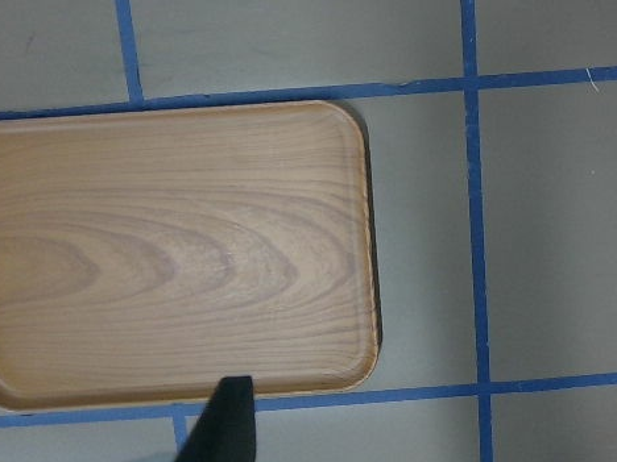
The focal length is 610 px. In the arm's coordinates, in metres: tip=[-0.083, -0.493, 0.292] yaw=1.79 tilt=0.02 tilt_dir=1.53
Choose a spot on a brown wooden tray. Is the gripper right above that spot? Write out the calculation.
Brown wooden tray: pixel (162, 246)
Spot straight below the gripper: (399, 199)
Error right in the image ≈ -0.179 m
Error up in the image ≈ -0.030 m
Image right, in the arm's axes = (cos(yaw), sin(yaw)) = (cos(1.79), sin(1.79)) = (-0.217, 0.976)
Image up, in the arm's axes = (-sin(yaw), cos(yaw)) = (-0.976, -0.217)
Move = error right * image right + error up * image up = -0.179 * (-0.217, 0.976) + (-0.030) * (-0.976, -0.217) = (0.068, -0.168) m
Target = tip + move = (-0.083, -0.493) + (0.068, -0.168) = (-0.015, -0.661) m
Length of the move = sqrt(0.068^2 + (-0.168)^2) = 0.181 m
Lined up (within 0.02 m)? 0.181 >= 0.02, so no
